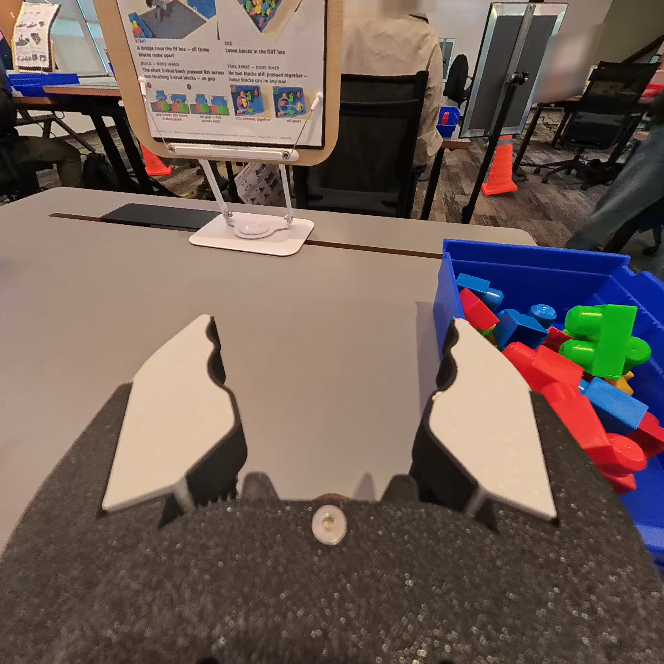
Which one is deeper in the image, the instruction board near (230,79) or the white stand near (251,233)? -> the white stand
Assess if pixel (505,265) is at a larger distance from the camera than the black plate near (162,215). Reply YES or NO. -> NO
How far into the scene is the blue bin near (539,259), counting from the camera? [cm] -> approximately 35 centimeters
Using depth, how far is the black plate near (162,215) from the blue bin near (539,259)? [cm] -> approximately 73 centimeters
